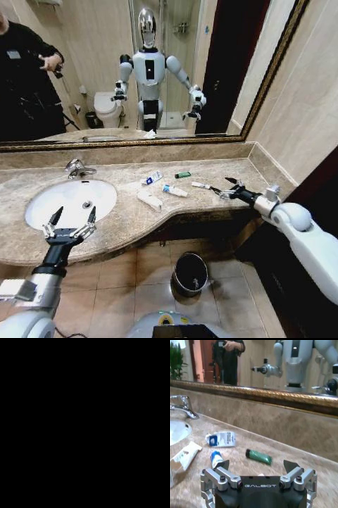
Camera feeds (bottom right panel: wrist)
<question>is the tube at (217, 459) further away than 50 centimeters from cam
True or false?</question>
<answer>false</answer>
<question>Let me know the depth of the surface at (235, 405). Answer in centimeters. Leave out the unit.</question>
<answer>64.4</answer>
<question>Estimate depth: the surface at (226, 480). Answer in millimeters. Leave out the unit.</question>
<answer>129</answer>
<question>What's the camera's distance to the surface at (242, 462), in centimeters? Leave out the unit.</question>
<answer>42.7</answer>
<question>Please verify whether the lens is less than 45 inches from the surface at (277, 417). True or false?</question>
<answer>true</answer>
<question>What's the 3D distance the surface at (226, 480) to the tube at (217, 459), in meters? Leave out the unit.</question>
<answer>0.266</answer>
